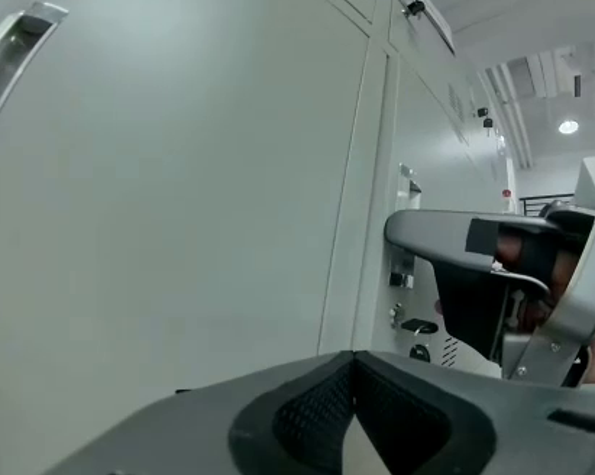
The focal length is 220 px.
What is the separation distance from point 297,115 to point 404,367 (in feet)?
0.508

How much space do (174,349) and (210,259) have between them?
0.046 m

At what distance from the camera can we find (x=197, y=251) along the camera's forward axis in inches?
4.11

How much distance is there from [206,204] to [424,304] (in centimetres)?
21.9

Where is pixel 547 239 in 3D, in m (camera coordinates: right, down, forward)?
(0.132, 0.000, 0.070)

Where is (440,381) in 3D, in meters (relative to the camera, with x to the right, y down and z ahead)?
(0.051, 0.055, 0.061)

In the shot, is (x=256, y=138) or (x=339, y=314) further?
(x=339, y=314)

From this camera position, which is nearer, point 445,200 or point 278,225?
point 278,225

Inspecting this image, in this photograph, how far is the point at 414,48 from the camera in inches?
9.29

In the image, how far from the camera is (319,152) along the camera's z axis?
0.466ft

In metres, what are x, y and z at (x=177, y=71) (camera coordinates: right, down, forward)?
(-0.067, -0.086, 0.098)

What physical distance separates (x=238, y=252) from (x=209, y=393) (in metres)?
0.065

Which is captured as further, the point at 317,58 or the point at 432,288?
the point at 432,288

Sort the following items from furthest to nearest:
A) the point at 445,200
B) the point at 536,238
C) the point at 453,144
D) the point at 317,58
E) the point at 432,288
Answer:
the point at 453,144, the point at 445,200, the point at 432,288, the point at 317,58, the point at 536,238

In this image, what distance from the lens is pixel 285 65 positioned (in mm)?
130

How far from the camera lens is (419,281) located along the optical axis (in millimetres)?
194

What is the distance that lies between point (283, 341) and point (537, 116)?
6.793 meters

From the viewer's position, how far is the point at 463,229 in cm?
9.8

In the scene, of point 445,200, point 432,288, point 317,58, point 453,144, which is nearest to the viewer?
point 317,58

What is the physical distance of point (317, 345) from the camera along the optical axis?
13.4 centimetres

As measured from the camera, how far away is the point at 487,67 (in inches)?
37.07

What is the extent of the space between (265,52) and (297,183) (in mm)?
91

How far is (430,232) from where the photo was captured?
114 millimetres
